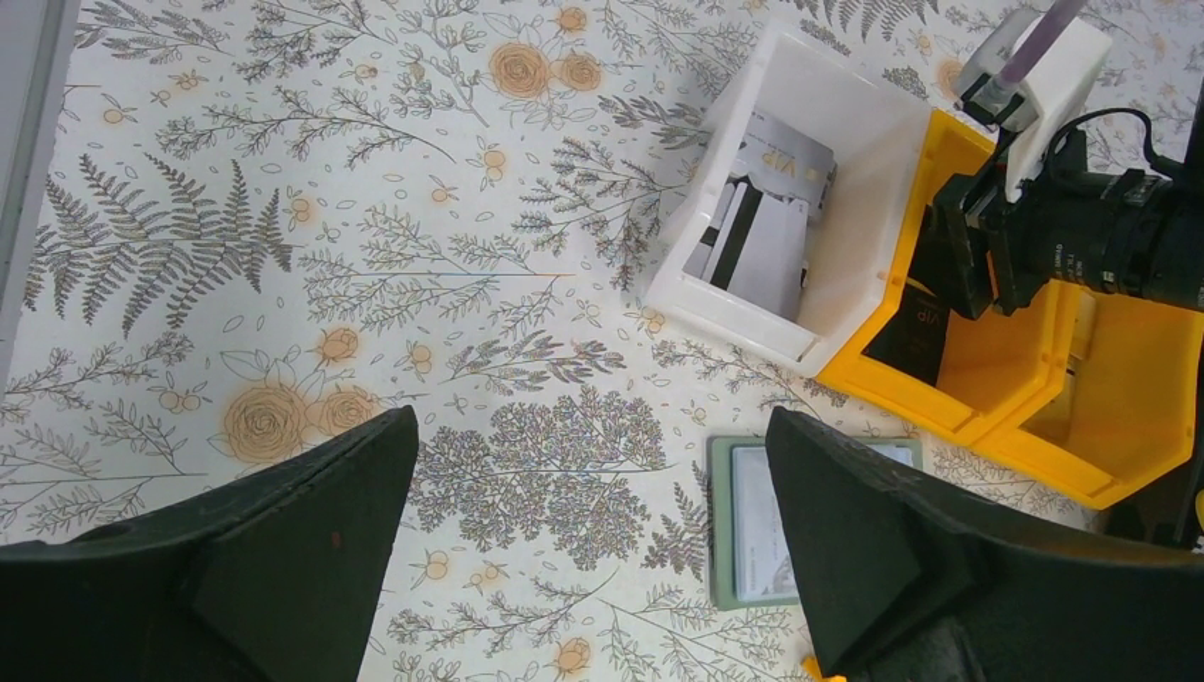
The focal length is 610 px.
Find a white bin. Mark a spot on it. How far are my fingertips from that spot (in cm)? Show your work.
Where the fingertips would meet: at (595, 424), depth ≈ 14.9 cm
White bin: at (795, 81), depth ≈ 39.0 cm
Ahead = object depth - fingertip depth = 39.0 - 14.9 = 24.1 cm
Right of the fingertips ≈ 12.5 cm
Down from the fingertips ≈ -19.0 cm
Total distance = √(ahead² + right² + down²) = √(24.1² + 12.5² + (-19.0)²) = 33.1 cm
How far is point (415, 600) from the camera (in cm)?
33.0
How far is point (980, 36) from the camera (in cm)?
51.2
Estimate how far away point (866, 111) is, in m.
0.395
